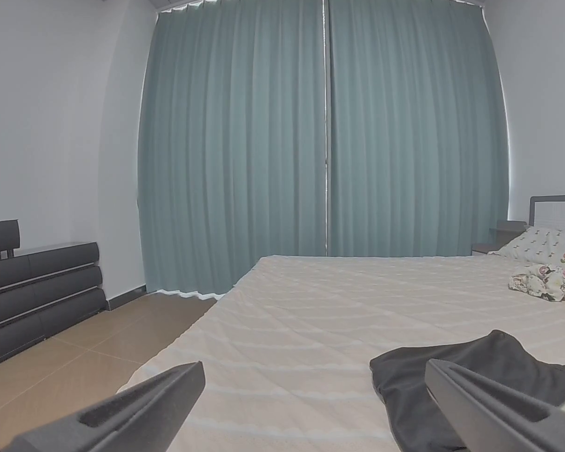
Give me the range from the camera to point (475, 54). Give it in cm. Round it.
about 154 centimeters

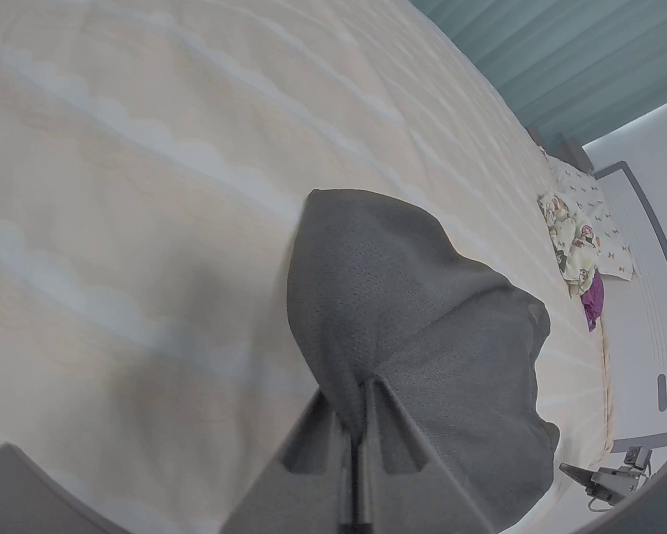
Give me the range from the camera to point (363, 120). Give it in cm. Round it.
about 18 centimeters

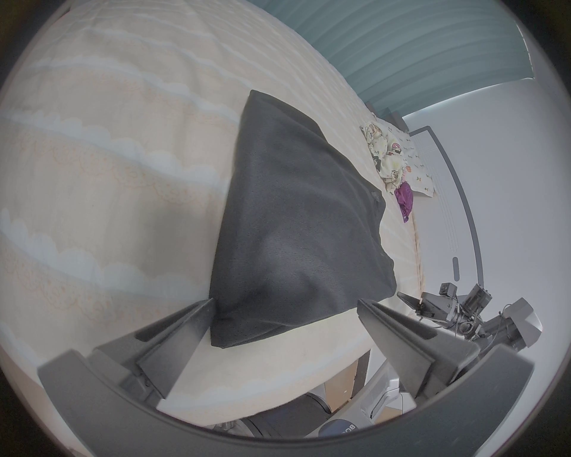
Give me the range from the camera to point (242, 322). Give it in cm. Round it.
about 9 centimeters

